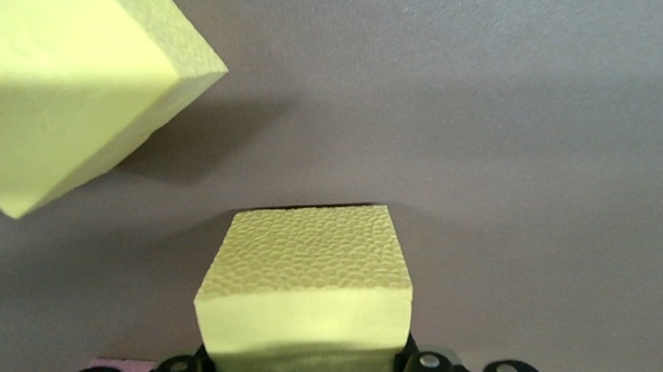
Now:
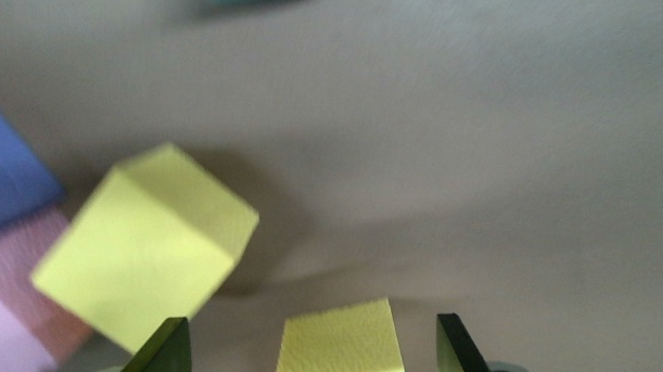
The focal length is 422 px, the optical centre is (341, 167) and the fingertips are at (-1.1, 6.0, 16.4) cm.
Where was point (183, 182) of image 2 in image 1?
out of view
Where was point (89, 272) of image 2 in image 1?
out of view
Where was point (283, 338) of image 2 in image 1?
[228, 234]
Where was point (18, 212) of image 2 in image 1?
out of view
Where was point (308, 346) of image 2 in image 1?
[263, 244]
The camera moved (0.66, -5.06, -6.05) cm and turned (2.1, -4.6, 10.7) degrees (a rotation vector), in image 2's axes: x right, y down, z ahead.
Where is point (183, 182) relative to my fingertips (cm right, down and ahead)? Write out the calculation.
Same point in image 1: out of view, so can't triangulate
Estimated depth: about 19.6 cm
Right of the camera = (x - centre x) * depth / focal length = (183 - 341) * 19.6 / 422 = -7.3 cm
Down from the camera = (y - centre y) * depth / focal length = (182 - 167) * 19.6 / 422 = 0.7 cm
Offset = (right, down, depth) - fingertips = (-7.3, 0.7, 19.6) - (-1.1, 6.0, 16.4) = (-6.2, -5.3, 3.2) cm
Between the fingers? no
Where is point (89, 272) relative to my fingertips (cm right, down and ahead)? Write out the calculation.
Same point in image 1: out of view, so can't triangulate
Estimated depth: about 16.7 cm
Right of the camera = (x - centre x) * depth / focal length = (89 - 341) * 16.7 / 422 = -10.0 cm
Down from the camera = (y - centre y) * depth / focal length = (272 - 167) * 16.7 / 422 = 4.2 cm
Offset = (right, down, depth) - fingertips = (-10.0, 4.2, 16.7) - (-1.1, 6.0, 16.4) = (-8.9, -1.8, 0.3) cm
Between the fingers? no
